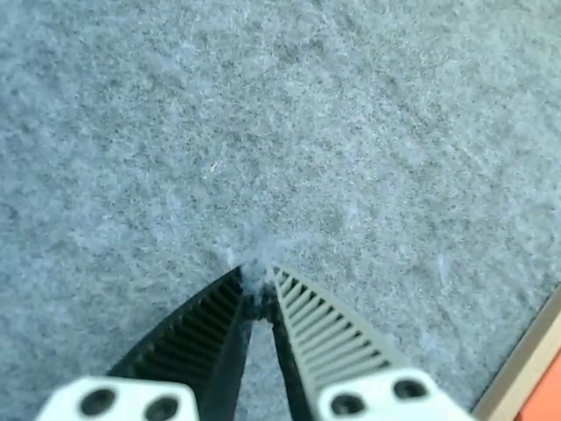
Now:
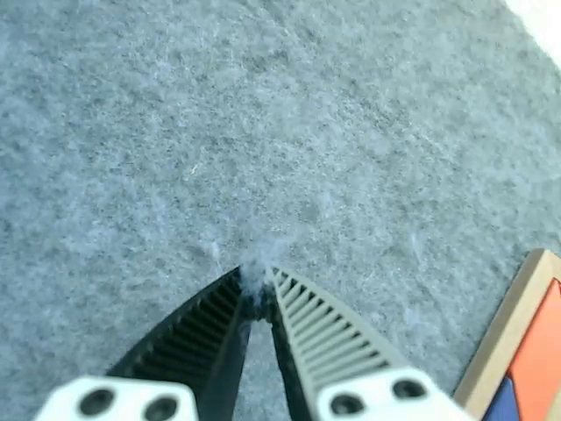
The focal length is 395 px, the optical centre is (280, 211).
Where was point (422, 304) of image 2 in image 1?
[440, 329]
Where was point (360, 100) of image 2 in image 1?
[398, 102]
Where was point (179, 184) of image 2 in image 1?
[196, 182]
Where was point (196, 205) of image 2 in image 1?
[213, 206]
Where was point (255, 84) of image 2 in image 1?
[286, 76]
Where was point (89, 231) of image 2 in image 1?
[99, 225]
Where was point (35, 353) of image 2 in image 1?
[36, 350]
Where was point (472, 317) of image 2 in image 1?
[491, 347]
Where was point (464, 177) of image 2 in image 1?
[501, 196]
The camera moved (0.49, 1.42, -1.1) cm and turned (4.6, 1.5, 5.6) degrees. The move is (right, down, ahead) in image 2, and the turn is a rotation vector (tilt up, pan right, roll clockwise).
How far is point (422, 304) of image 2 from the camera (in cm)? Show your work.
Same point in image 1: (440, 329)
Lens distortion: small
Without the rotation = (440, 329) rotated by (-4.6, -1.5, -5.6) degrees = (444, 347)
Parallax in y = 347 - 304 = 43 px
Pixels from centre = 347 - 211 = 136 px
Depth = (focal length * move down - pixels from centre * move ahead) / parallax = (395 * 1.42 - 136 * (-1.1)) / 43 = (560.9 - (-149.6)) / 43 = 710.5 / 43 = 16.5 cm
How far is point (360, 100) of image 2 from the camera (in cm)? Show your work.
Same point in image 1: (398, 102)
Lens distortion: small
Without the rotation = (398, 102) rotated by (-4.6, -1.5, -5.6) degrees = (375, 126)
Parallax in y = 126 - 100 = 26 px
Pixels from centre = 126 - 211 = -85 px
Depth = (focal length * move down - pixels from centre * move ahead) / parallax = (395 * 1.42 - (-85) * (-1.1)) / 26 = (560.9 - 93.5) / 26 = 467.4 / 26 = 18.0 cm
